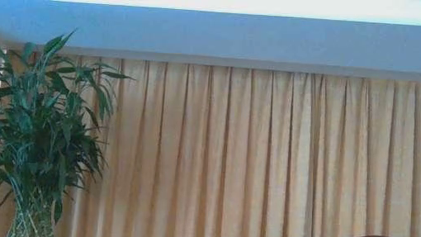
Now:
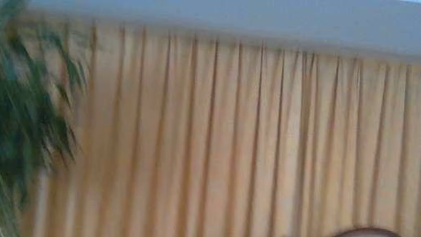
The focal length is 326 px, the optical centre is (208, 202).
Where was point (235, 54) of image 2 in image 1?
[248, 78]
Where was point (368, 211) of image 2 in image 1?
[382, 224]
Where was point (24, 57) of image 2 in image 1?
[61, 87]
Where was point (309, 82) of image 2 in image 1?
[318, 102]
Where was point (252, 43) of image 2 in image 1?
[263, 68]
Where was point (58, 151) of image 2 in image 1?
[88, 169]
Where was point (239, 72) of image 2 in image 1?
[252, 95]
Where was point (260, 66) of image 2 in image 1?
[271, 89]
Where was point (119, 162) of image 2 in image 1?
[142, 178]
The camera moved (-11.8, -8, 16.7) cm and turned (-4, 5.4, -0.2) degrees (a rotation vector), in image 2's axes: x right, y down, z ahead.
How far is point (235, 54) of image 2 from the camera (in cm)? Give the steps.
Match in image 1: (248, 78)
Lens distortion: small
Corrected for the turn = (248, 78) rotated by (4, -5.4, 0.2) degrees = (218, 52)
Shift in x = 218 − 235 = -17 px
Pixels from centre = 218 − 208 = 10 px
Depth = (focal length × move right − pixels from centre × move ahead) ÷ shift = (326 × (-11.8) − 10 × 16.7) ÷ (-17) = (-3846.8 − 167) ÷ (-17) = -4013.8 ÷ (-17) = 236.1 cm
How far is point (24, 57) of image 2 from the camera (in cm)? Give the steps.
Match in image 1: (61, 87)
Lens distortion: small
Corrected for the turn = (61, 87) rotated by (4, -5.4, 0.2) degrees = (18, 54)
Shift in x = 18 − 24 = -6 px, too small to triangulate
Depth by eye ≈ 169.5 cm
